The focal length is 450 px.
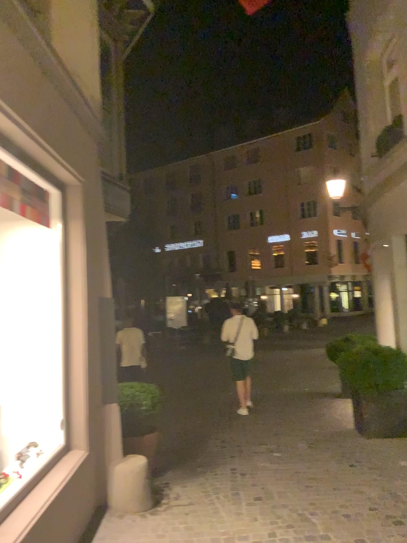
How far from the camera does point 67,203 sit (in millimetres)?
3828

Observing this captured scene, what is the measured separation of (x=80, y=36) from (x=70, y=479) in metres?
3.36

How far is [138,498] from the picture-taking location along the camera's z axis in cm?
393

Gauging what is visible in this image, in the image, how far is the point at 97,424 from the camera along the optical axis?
13.1 feet

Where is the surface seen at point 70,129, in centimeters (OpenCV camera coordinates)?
(-99, -101, 337)

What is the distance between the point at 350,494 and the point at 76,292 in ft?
9.83

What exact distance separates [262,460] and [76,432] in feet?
7.08

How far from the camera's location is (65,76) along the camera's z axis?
330cm

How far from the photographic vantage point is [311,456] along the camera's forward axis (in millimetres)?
4926

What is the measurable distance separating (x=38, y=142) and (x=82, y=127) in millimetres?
872

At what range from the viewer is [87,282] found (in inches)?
157

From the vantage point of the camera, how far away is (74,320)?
3887 mm

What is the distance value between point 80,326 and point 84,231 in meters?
0.83

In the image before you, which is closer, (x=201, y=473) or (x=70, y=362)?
(x=70, y=362)

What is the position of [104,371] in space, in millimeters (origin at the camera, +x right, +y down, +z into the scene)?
(-906, 969, 4156)

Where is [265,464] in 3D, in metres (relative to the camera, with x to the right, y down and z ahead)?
(0.66, 2.10, 4.77)

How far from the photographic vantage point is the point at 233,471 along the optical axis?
4672mm

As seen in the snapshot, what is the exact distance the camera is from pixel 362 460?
4770mm

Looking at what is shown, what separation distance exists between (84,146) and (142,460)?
279cm
